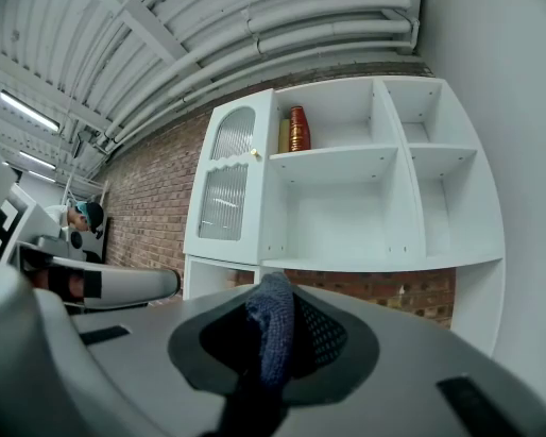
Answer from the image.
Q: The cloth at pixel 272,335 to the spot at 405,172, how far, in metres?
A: 0.474 m.
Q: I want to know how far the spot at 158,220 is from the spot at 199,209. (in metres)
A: 0.891 m.
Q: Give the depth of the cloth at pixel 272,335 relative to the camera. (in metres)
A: 0.060 m.
